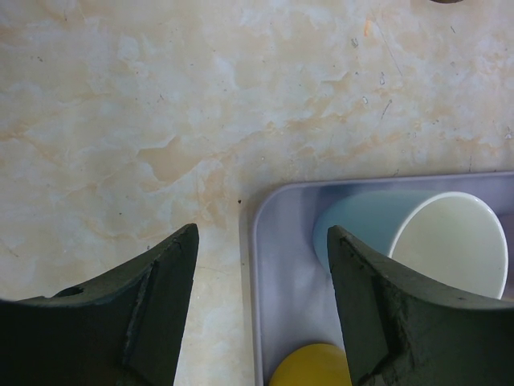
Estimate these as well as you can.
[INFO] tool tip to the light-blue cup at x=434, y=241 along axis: 28 mm
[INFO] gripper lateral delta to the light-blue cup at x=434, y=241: right: 113 mm
